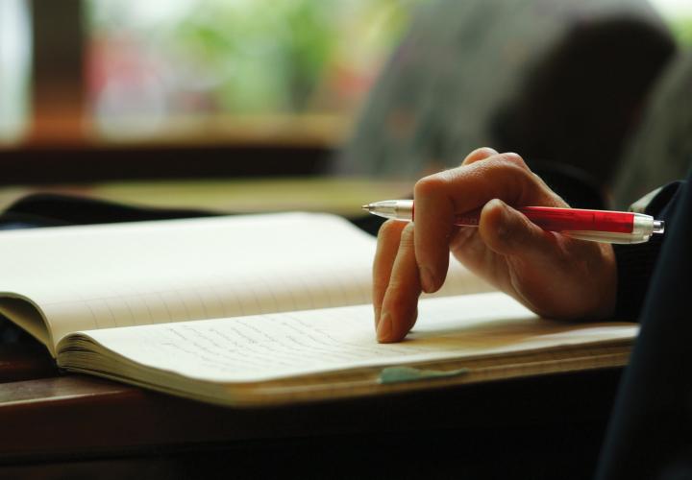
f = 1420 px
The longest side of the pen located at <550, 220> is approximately 13.8 cm.
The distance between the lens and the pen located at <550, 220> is 65.8 cm.
